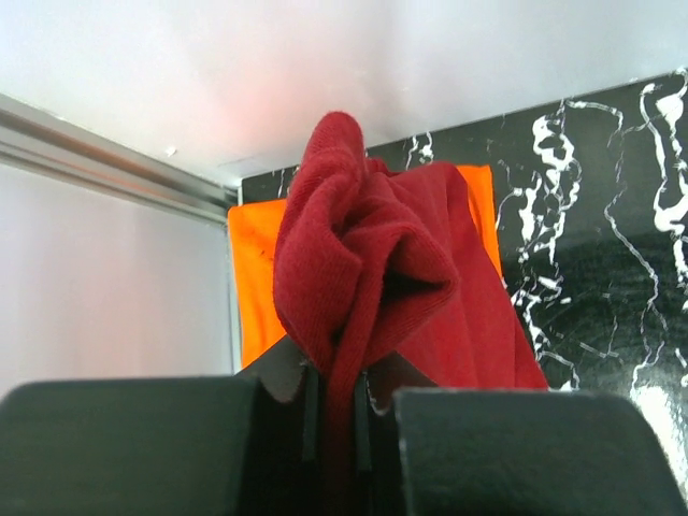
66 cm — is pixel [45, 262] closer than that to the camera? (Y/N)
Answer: Y
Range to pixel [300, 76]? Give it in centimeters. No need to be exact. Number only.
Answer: 25
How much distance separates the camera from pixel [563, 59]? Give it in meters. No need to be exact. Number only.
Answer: 0.26
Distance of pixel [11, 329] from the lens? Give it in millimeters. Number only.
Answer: 249
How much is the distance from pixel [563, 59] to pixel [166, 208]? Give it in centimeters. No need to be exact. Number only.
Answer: 33
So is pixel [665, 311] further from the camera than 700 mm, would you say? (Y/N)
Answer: N
